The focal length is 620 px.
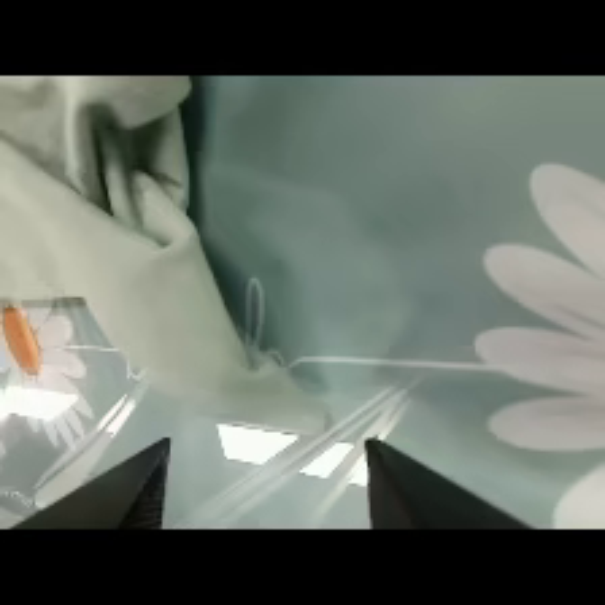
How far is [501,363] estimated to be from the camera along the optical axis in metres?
0.163

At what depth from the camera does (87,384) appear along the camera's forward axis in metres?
0.317

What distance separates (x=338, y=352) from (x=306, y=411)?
3.0 cm

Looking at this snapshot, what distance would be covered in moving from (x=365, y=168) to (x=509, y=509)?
4.10 inches

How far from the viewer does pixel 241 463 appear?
0.255m

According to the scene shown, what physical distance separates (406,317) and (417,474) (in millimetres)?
44

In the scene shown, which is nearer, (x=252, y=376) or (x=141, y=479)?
(x=141, y=479)

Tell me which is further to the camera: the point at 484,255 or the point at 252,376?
the point at 252,376

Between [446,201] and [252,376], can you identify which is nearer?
[446,201]

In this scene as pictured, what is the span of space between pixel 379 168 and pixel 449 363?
0.187 ft

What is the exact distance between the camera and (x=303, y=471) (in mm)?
231

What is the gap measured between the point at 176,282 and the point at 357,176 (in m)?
0.076

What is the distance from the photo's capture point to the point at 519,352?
0.519 feet

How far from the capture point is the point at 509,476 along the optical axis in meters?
0.174

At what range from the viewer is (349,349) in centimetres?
19.5

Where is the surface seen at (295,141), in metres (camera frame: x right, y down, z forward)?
(0.010, -0.056, 0.179)

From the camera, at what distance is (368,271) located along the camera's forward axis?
17.9 cm

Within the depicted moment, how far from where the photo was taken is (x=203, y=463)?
0.897 ft

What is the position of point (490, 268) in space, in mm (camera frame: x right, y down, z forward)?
(57, -17, 155)

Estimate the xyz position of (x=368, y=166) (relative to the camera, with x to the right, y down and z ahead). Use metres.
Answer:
(0.029, -0.046, 0.167)

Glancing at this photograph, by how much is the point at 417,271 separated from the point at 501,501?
0.071 metres
